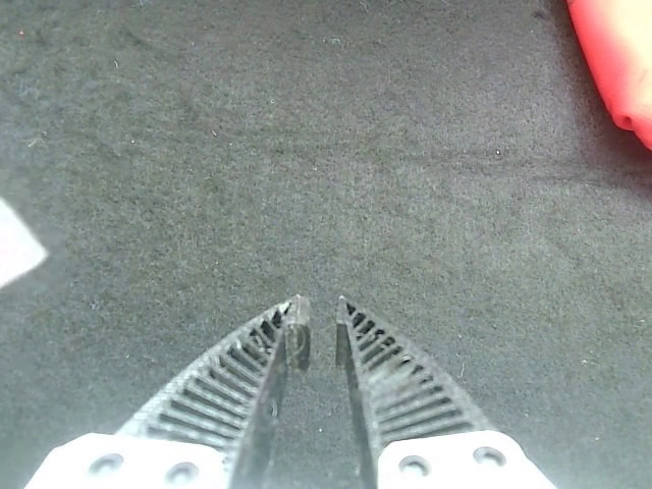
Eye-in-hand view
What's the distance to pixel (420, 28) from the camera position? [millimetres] 225 millimetres
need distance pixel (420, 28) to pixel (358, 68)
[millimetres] 40 millimetres
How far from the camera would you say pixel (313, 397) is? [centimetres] 15.9 centimetres
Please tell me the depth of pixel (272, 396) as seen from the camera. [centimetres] 10.6 centimetres
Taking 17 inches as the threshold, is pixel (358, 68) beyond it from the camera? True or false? false
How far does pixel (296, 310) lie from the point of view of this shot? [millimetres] 123 millimetres
